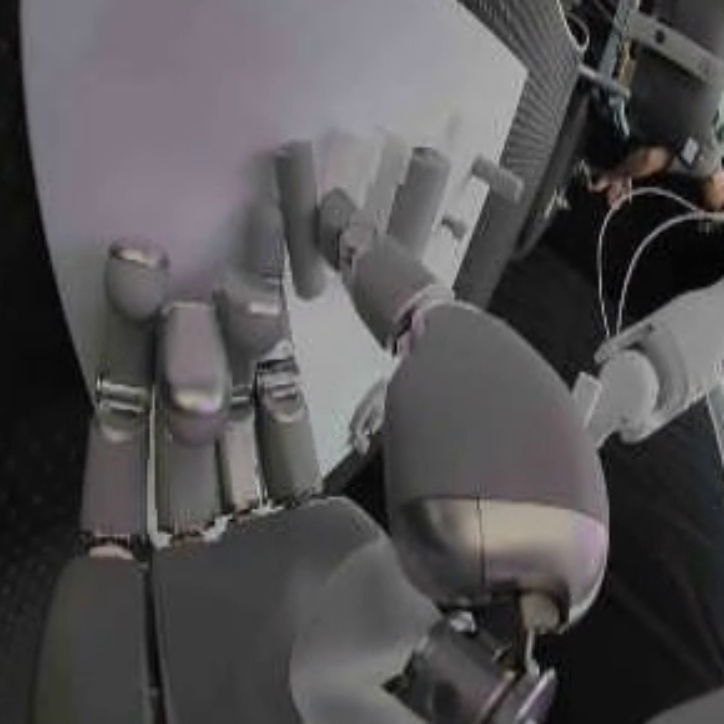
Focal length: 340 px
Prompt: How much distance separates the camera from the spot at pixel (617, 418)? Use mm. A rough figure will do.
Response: 355

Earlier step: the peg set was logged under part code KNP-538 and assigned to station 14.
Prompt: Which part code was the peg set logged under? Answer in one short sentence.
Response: The peg set was logged under part code KNP-538.

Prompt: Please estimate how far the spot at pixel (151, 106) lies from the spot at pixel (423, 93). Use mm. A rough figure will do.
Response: 148

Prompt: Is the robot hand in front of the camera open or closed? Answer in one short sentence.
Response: The hand is partly closed, with its fingers curled.

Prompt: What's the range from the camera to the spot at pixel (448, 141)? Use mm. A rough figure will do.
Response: 212

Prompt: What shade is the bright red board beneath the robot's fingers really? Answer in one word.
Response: White

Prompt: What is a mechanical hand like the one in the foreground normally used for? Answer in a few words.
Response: Grasping and handling objects

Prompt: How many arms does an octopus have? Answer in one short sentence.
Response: An octopus has eight arms.

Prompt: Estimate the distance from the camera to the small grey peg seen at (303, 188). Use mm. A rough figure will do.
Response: 115

